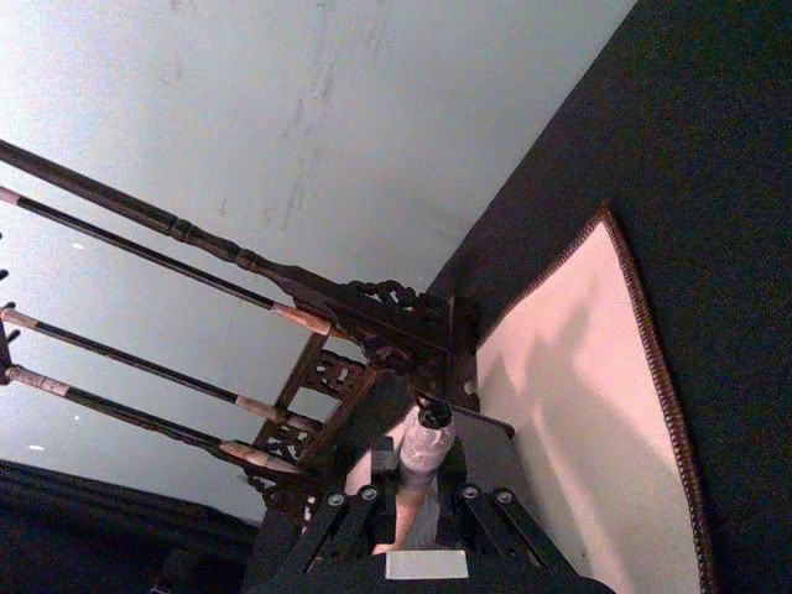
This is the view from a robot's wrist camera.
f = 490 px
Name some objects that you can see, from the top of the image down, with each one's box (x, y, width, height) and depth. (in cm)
dark wooden brush rack: [0, 141, 478, 384]; 30.0 cm
white felt mat: [478, 218, 222, 375]; 23.0 cm

